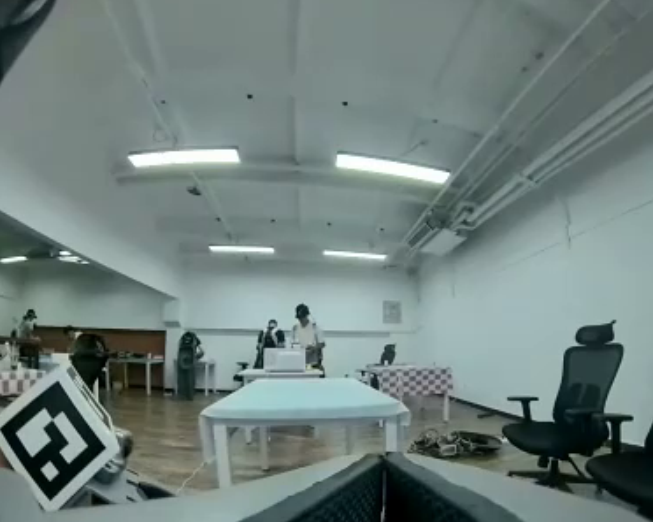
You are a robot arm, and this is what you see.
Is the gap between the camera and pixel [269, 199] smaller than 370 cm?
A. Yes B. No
B
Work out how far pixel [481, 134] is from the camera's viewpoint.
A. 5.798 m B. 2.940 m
B
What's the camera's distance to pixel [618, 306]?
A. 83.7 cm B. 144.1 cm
B
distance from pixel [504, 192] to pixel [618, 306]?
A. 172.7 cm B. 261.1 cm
A
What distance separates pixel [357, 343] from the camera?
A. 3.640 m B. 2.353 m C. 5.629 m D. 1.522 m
C
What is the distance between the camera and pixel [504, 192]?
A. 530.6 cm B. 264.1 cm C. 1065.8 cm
B
